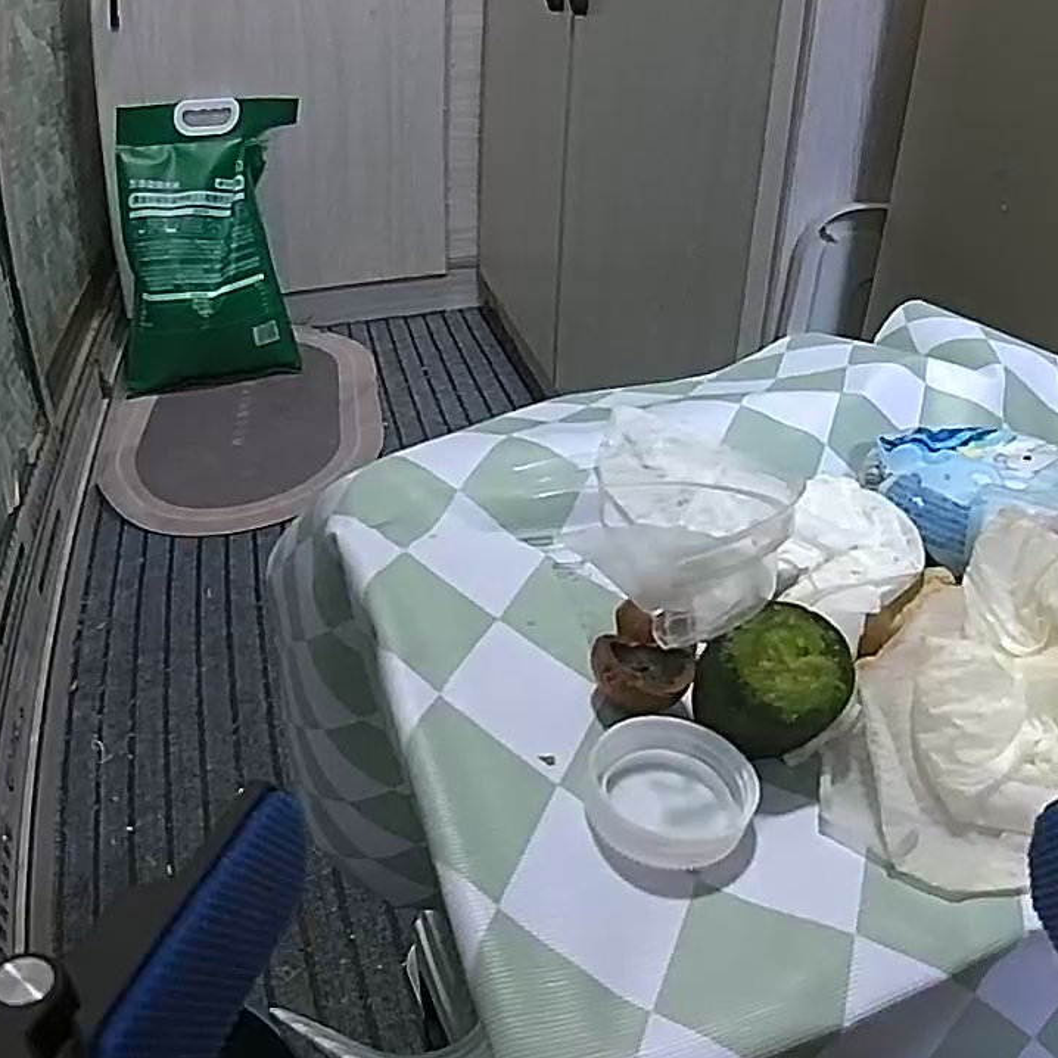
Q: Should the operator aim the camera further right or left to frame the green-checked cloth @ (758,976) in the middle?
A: right
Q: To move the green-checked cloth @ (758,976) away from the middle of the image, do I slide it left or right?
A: right
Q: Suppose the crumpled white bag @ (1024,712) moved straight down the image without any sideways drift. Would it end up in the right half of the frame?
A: yes
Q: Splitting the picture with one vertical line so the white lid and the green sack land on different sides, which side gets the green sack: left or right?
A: left
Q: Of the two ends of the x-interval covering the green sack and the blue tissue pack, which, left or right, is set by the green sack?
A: left
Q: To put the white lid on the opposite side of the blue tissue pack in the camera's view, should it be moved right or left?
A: right
